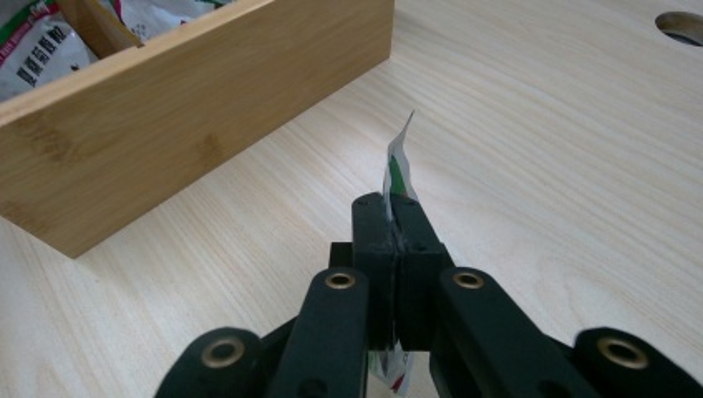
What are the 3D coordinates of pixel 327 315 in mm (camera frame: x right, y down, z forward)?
(-4, 20, 61)

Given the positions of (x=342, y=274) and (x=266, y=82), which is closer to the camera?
(x=342, y=274)

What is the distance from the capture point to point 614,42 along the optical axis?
27.3 centimetres

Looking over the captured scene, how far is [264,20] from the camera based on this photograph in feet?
0.562

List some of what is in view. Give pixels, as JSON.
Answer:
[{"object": "tea sachet", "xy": [398, 171]}]

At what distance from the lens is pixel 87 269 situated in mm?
172

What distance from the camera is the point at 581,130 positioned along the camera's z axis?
0.221 m

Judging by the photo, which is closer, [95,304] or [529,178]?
[95,304]

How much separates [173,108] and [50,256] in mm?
97

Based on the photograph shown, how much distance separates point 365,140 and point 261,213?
0.250 ft

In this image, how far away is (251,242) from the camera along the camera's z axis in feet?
0.588

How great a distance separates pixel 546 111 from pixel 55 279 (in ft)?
0.946

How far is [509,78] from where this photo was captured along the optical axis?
24.9cm

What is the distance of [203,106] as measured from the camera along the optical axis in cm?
17.6

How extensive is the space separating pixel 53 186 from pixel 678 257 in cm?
28.4

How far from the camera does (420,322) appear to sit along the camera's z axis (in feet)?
0.266

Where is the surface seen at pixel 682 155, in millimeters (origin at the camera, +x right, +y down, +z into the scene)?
(193, -25, 209)

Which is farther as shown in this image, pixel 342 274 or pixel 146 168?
pixel 146 168
